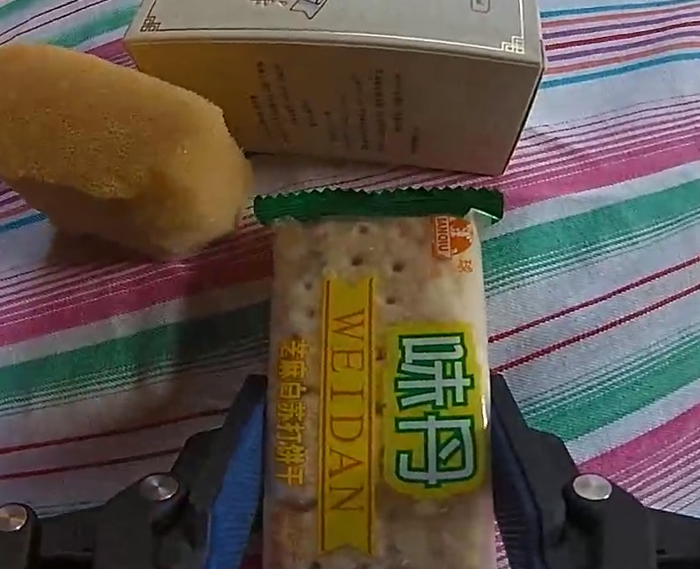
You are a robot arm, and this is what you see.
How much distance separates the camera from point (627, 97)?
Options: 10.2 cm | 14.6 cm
14.6 cm
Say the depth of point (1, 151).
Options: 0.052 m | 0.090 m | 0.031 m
0.090 m
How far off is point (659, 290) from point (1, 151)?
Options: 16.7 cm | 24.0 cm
16.7 cm
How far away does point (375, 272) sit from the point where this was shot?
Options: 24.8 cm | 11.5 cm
11.5 cm
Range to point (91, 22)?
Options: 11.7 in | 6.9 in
6.9 in
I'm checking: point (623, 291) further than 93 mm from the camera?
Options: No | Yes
Yes
